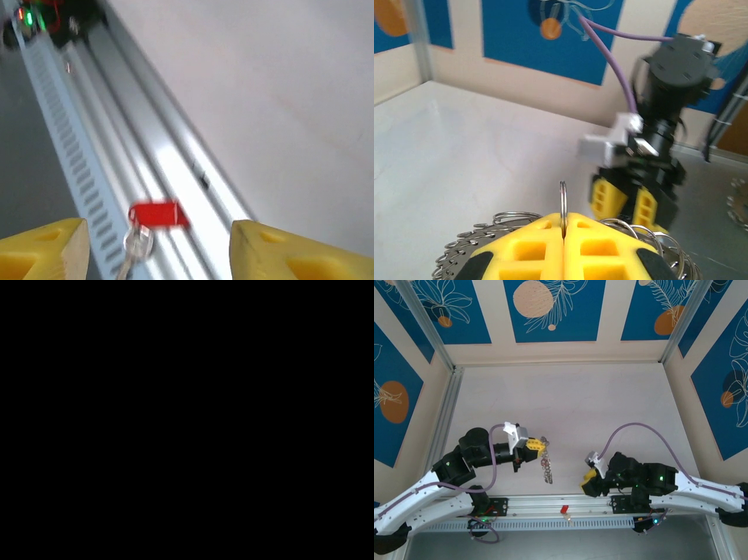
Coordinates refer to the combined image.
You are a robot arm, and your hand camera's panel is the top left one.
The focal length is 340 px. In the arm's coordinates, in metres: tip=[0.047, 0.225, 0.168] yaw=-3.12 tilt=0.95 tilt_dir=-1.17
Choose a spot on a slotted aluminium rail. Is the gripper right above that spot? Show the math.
Slotted aluminium rail: pixel (131, 123)
Spot straight below the gripper: (266, 245)
Error right in the image ~ -0.109 m
Error up in the image ~ 0.105 m
Image right, in the arm's axes = (cos(yaw), sin(yaw)) = (cos(-3.12), sin(-3.12)) = (-1.000, -0.022)
Image up, in the arm's axes = (-sin(yaw), cos(yaw)) = (0.022, -1.000)
Move = error right * image right + error up * image up = -0.109 * (-1.000, -0.022) + 0.105 * (0.022, -1.000) = (0.111, -0.103) m
New position = tip + move = (0.047, 0.225) + (0.111, -0.103) = (0.158, 0.122) m
Distance to move = sqrt(0.111**2 + (-0.103)**2) = 0.151 m
Lined up (within 0.02 m)? 0.151 >= 0.02, so no
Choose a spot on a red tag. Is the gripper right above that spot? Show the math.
Red tag: pixel (156, 215)
Spot straight below the gripper: (266, 245)
Error right in the image ~ -0.080 m
Error up in the image ~ 0.023 m
Image right, in the arm's axes = (cos(yaw), sin(yaw)) = (cos(-3.12), sin(-3.12)) = (-1.000, -0.022)
Image up, in the arm's axes = (-sin(yaw), cos(yaw)) = (0.022, -1.000)
Move = error right * image right + error up * image up = -0.080 * (-1.000, -0.022) + 0.023 * (0.022, -1.000) = (0.081, -0.021) m
New position = tip + move = (0.047, 0.225) + (0.081, -0.021) = (0.128, 0.204) m
Distance to move = sqrt(0.081**2 + (-0.021)**2) = 0.084 m
Lined up (within 0.02 m)? 0.084 >= 0.02, so no
